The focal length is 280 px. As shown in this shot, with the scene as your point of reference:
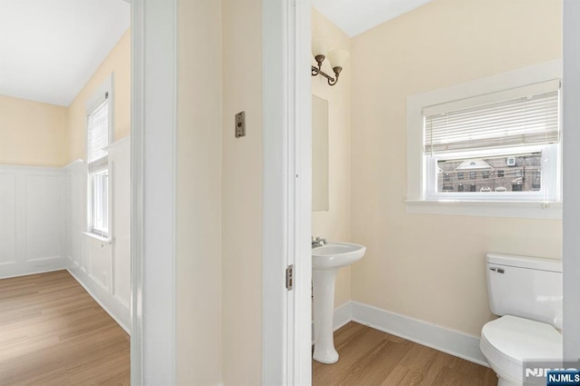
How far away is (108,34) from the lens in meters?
2.61

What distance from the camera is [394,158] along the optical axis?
2.36 meters

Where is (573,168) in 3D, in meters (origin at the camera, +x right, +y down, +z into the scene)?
(0.46, -0.04, 0.46)

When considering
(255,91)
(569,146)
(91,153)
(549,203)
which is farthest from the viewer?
(91,153)

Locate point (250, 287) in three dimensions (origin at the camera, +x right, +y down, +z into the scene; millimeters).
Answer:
(-168, 402, 1190)

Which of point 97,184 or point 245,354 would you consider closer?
point 245,354

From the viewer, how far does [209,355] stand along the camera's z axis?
4.39 feet

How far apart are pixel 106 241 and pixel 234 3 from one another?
2557 mm

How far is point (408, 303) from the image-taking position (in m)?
2.27

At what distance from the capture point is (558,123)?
169 cm

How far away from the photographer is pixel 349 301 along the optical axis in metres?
2.56

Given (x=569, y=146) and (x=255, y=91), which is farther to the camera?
(x=255, y=91)

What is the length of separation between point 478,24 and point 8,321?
468 cm

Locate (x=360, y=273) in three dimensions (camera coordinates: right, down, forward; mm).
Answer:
(643, 738, 2552)

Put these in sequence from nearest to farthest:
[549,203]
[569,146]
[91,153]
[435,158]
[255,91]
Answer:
[569,146] < [255,91] < [549,203] < [435,158] < [91,153]

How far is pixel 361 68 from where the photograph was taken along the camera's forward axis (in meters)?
2.56

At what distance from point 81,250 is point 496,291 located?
4570 mm

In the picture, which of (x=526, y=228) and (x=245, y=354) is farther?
(x=526, y=228)

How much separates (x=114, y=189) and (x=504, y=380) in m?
3.21

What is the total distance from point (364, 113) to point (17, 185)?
4.84m

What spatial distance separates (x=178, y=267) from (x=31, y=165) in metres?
4.49

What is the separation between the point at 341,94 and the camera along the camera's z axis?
253 cm

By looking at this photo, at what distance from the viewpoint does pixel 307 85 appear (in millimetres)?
1083
